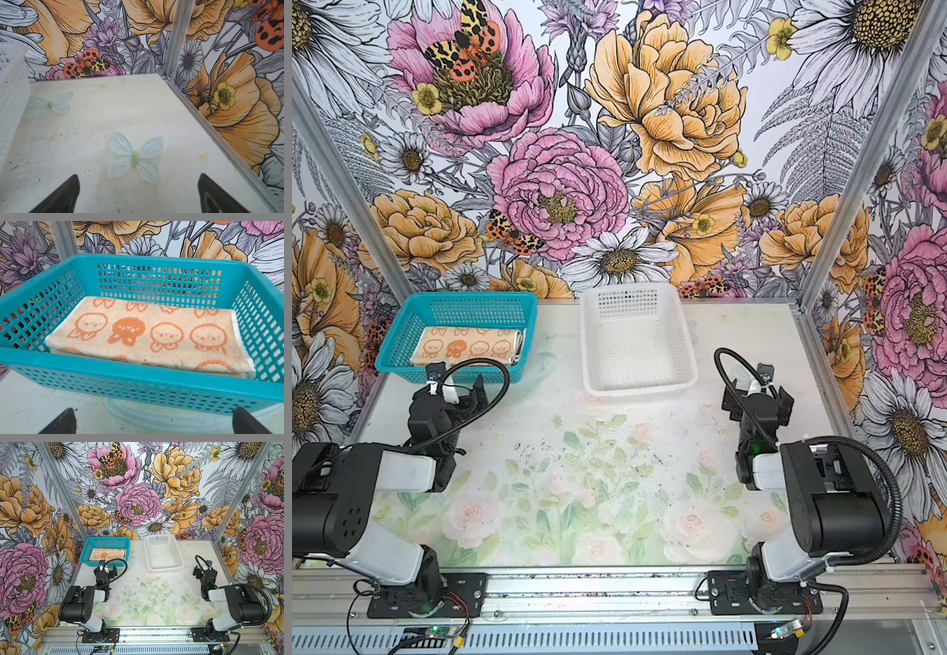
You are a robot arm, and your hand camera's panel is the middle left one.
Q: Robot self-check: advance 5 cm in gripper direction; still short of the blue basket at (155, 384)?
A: no
